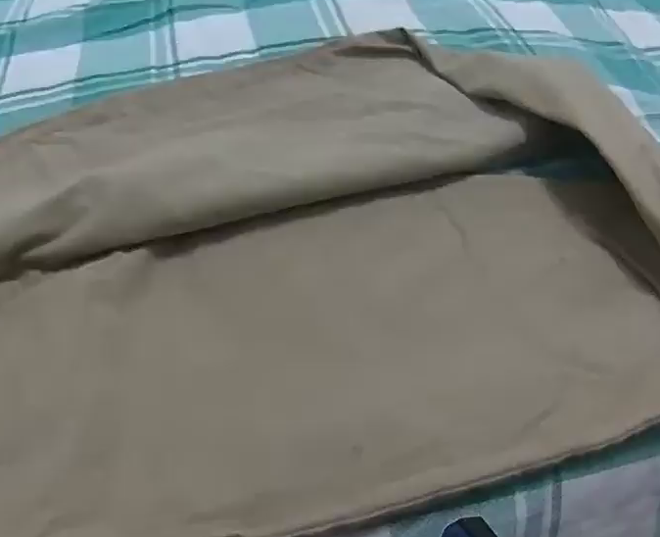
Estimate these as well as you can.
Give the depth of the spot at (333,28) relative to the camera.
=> 566 mm
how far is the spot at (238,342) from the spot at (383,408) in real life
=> 91 mm
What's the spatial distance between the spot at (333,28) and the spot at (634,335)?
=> 398 mm
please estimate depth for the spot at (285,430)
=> 288 mm
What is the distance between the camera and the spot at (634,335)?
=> 327 mm
